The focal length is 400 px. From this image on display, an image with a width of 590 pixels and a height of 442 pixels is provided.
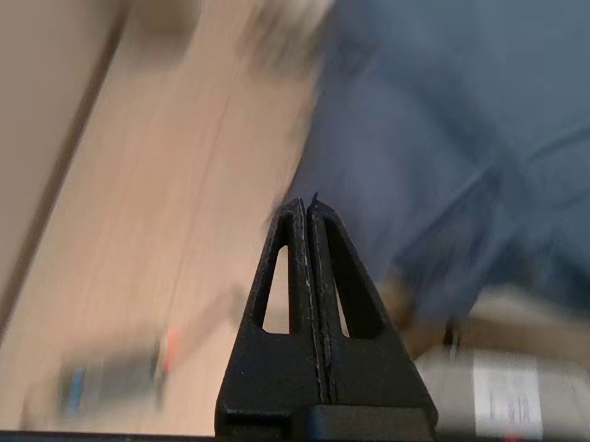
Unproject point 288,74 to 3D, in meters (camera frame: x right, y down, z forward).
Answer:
(-0.020, -0.395, 1.083)

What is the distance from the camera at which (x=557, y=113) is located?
1.338ft

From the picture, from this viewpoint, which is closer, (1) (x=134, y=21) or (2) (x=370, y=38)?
(2) (x=370, y=38)

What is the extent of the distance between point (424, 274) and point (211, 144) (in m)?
0.697

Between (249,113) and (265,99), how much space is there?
0.193ft

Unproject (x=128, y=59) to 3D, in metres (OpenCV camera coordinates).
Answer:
(-0.466, -0.451, 1.092)

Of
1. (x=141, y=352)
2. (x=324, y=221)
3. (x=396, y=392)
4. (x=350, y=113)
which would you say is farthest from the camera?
(x=141, y=352)

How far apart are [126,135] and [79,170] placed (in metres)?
0.148

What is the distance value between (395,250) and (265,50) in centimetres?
85.9

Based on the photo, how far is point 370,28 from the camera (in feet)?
1.516

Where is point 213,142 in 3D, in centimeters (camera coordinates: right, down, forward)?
(-21.1, -20.3, 102.1)

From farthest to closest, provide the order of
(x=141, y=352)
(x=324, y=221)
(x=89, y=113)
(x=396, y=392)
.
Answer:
(x=89, y=113)
(x=141, y=352)
(x=324, y=221)
(x=396, y=392)

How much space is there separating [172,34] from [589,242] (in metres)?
1.117

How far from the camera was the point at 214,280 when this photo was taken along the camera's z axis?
914 mm

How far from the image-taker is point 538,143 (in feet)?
1.315

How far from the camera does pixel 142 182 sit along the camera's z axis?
0.976 meters

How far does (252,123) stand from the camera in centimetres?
104.1

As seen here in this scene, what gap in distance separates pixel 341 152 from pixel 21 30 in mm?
786

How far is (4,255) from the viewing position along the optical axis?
829mm

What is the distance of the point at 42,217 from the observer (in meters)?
0.927

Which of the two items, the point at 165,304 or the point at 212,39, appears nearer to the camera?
the point at 165,304

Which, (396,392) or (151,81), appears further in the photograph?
(151,81)

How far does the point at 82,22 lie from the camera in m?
0.978
